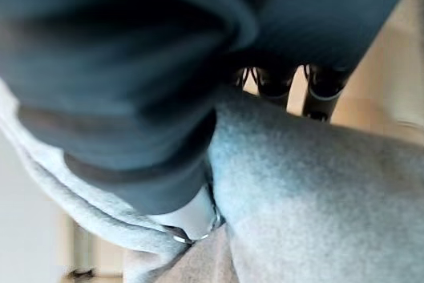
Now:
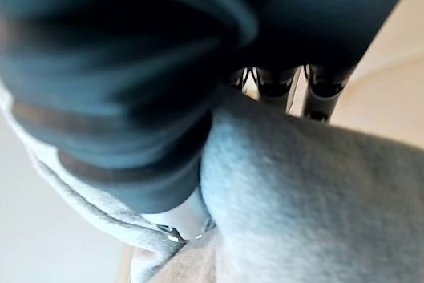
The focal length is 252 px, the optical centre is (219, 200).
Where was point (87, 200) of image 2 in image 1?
on the gripper
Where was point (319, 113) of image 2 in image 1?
on the gripper
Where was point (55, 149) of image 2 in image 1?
on the gripper
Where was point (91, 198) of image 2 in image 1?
on the gripper
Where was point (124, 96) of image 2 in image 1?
on the gripper
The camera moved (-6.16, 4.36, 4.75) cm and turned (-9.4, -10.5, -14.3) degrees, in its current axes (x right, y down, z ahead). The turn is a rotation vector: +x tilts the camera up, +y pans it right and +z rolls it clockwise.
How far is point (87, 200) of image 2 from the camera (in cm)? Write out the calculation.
Same point in image 1: it moves with the camera, so can't triangulate
Depth: about 9.4 cm
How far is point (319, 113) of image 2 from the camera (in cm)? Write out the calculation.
Same point in image 1: it moves with the camera, so can't triangulate
Depth: about 11.7 cm
